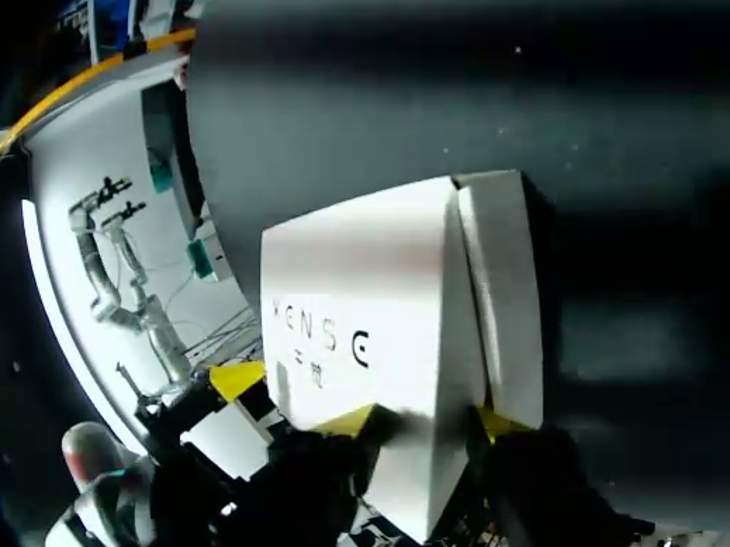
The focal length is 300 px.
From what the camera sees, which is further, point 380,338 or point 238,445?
point 238,445

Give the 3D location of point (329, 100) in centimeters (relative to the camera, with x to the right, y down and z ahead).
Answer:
(-2.7, -11.0, 16.5)

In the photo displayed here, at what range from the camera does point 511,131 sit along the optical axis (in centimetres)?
9.3

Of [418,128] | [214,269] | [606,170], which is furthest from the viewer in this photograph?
[214,269]

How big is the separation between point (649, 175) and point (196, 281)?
3.103m

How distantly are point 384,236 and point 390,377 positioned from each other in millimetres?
53

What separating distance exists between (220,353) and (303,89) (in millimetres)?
1820

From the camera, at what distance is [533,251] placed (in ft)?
0.350

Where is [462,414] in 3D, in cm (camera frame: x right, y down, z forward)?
(3.3, 5.1, 9.3)

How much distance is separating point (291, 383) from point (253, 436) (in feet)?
11.546

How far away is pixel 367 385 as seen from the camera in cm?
12.2

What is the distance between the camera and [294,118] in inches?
8.05

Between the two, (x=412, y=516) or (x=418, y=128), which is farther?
(x=418, y=128)

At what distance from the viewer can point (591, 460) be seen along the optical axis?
11.3cm

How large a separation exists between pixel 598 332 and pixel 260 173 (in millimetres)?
322

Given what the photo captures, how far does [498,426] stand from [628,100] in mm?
117

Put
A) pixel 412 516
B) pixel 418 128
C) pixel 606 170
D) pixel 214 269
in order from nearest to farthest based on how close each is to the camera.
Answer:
pixel 606 170 < pixel 412 516 < pixel 418 128 < pixel 214 269

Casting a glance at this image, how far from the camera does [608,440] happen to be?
10.0 centimetres

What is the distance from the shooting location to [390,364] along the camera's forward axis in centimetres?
10.8

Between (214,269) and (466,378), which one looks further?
(214,269)

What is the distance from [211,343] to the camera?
1879 millimetres

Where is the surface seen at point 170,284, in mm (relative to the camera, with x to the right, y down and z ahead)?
(-1923, 68, 2437)

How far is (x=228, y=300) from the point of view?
2.805m
